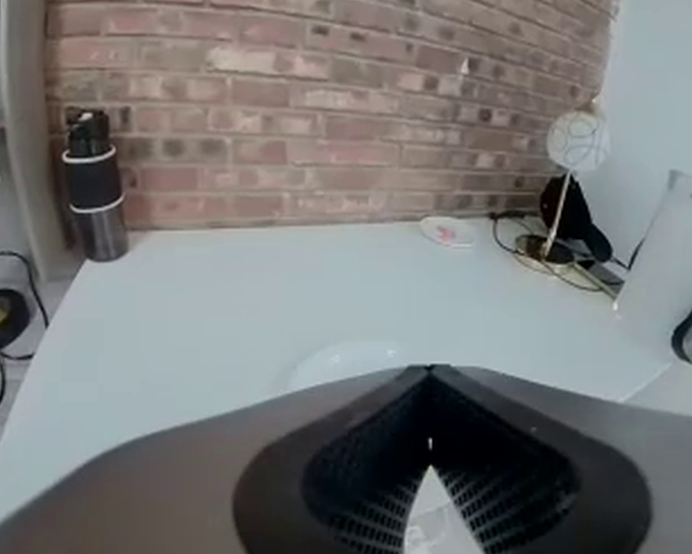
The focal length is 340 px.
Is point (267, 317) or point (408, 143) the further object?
point (408, 143)

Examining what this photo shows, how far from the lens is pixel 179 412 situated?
373 mm

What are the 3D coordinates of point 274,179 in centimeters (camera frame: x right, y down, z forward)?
(-15.1, -19.5, 69.0)

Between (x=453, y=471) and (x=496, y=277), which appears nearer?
(x=453, y=471)

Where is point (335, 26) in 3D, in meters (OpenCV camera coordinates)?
(-0.039, -0.462, 0.536)

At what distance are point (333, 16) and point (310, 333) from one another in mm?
555

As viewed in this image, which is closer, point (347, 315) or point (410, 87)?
point (347, 315)

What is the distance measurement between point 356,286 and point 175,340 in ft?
0.950

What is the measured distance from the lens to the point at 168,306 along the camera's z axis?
51.2cm

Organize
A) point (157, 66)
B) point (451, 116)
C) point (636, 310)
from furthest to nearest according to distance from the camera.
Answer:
point (451, 116) > point (157, 66) > point (636, 310)

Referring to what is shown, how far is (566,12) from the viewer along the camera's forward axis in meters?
0.584

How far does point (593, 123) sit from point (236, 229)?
2.434 ft

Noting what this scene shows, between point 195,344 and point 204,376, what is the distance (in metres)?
0.057

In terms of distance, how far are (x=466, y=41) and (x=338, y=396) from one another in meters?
0.785

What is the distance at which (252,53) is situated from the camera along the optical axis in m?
0.537

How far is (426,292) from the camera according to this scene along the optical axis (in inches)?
23.29

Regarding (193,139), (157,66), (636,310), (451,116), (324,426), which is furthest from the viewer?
(451,116)

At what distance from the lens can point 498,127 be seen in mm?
743

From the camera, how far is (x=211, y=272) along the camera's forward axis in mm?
594

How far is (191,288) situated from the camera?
55.3 cm

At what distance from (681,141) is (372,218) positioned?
842 millimetres

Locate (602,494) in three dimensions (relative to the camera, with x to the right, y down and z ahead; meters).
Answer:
(0.036, 0.036, 0.040)

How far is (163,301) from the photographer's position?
51.8 centimetres
